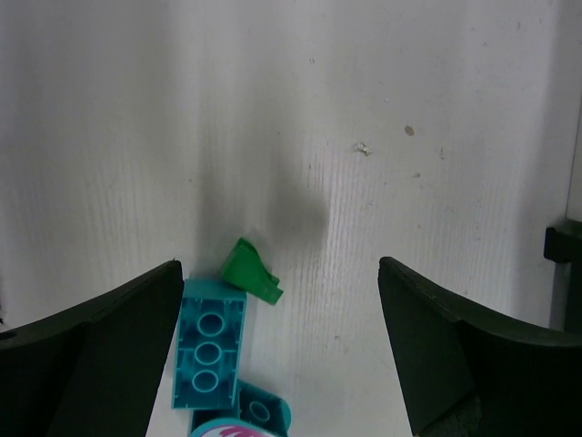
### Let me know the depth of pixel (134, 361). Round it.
around 10 cm

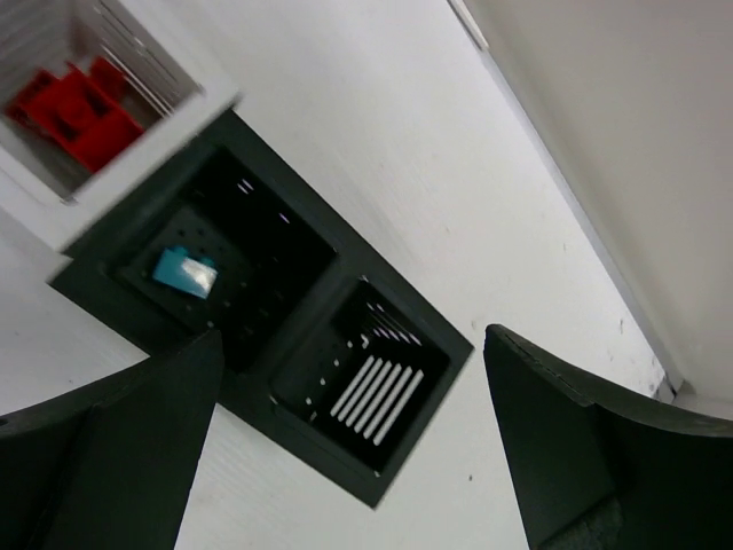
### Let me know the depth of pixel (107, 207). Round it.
around 18 cm

